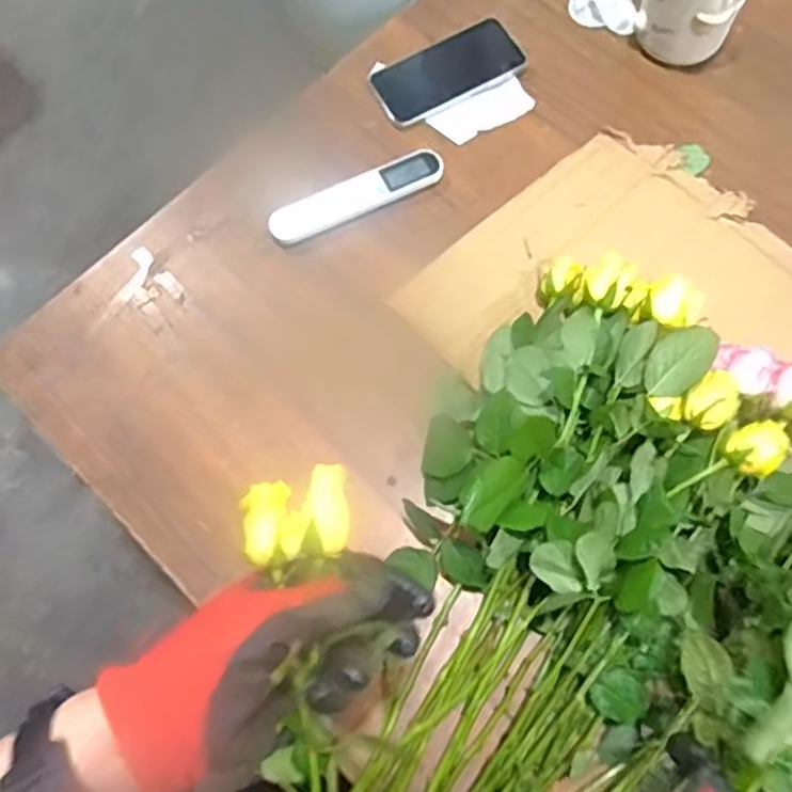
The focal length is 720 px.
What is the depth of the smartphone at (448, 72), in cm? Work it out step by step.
Opposite edges: (381, 105), (515, 42)
Physical size across the line of sight ≈ 15.5 cm
Size in the image = √((515 - 381)² + (105 - 42)²) = 148 px
Distance = focal length · physical size / size in the image = 720 · 15.5 / 148 = 75.4 cm
